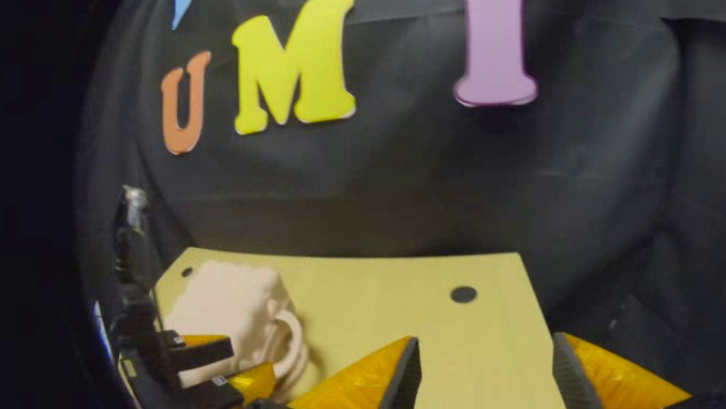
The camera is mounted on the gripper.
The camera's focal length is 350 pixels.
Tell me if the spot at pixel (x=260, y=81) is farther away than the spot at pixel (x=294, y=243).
nope

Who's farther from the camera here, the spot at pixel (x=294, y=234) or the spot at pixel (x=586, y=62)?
That's the spot at pixel (x=294, y=234).

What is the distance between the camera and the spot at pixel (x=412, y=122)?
I'd say 731 millimetres.

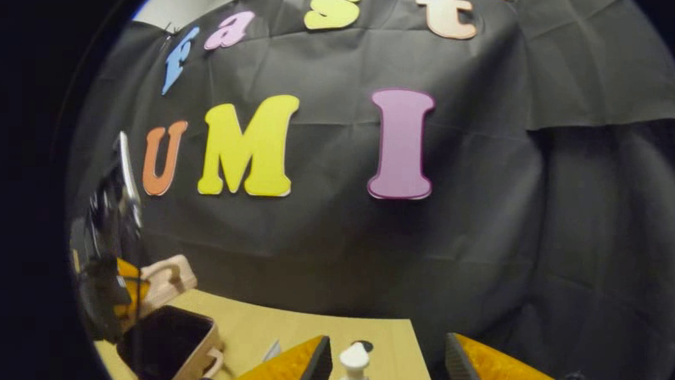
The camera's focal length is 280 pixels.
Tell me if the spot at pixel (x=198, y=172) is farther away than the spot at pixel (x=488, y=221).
yep

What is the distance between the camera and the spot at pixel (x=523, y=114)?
I'd say 731 millimetres.

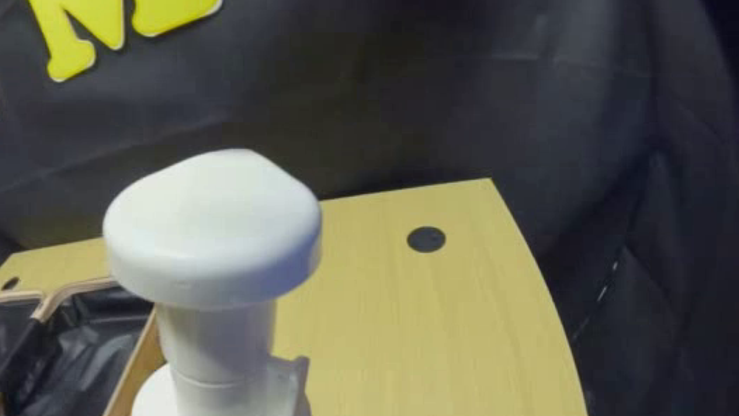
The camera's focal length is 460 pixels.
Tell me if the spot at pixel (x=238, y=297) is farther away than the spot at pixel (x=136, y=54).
nope

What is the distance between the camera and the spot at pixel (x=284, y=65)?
I'd say 708 millimetres.

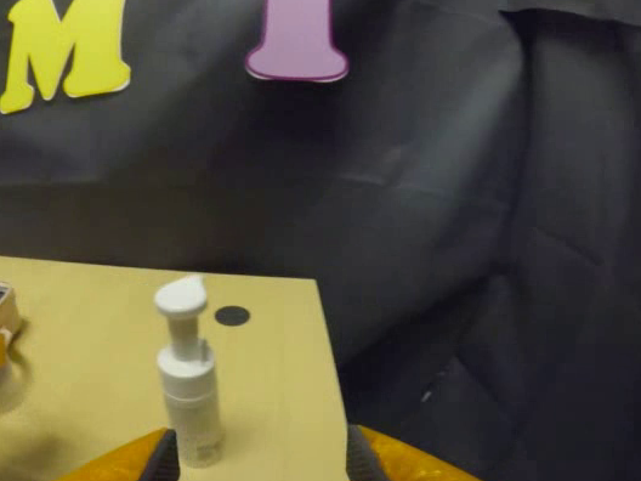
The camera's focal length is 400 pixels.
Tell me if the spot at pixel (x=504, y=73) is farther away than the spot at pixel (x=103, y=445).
yep

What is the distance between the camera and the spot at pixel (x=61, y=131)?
I'd say 644 millimetres.

